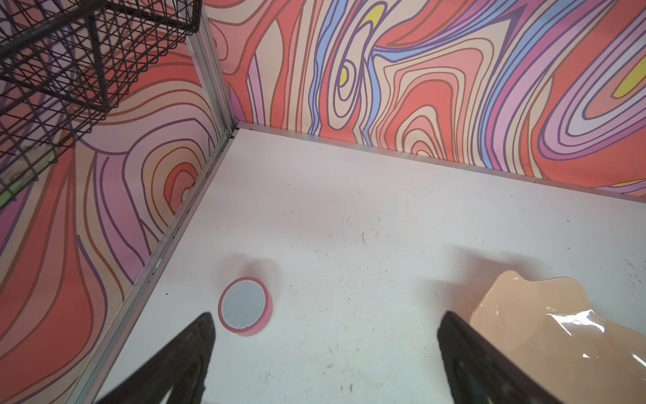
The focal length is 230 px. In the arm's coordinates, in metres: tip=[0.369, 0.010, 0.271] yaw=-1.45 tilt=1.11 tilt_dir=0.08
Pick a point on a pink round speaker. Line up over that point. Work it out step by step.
Pink round speaker: pixel (245, 307)
Going straight down, the gripper lands at: (304, 364)
Error right in the picture ≈ -0.077 m
Error up in the picture ≈ 0.053 m
Picture right, in the arm's axes = (cos(yaw), sin(yaw)) = (cos(-1.45), sin(-1.45)) = (0.121, -0.993)
Picture up, in the arm's axes = (-sin(yaw), cos(yaw)) = (0.993, 0.121)
Move = error right × picture right + error up × picture up = -0.077 × (0.121, -0.993) + 0.053 × (0.993, 0.121) = (0.043, 0.083) m
Target = tip + move = (0.369, 0.010) + (0.043, 0.083) = (0.412, 0.093) m
Length of the move = √(0.043² + 0.083²) = 0.093 m
Lined up before moving (within 0.02 m)? 0.093 ≥ 0.02, so no
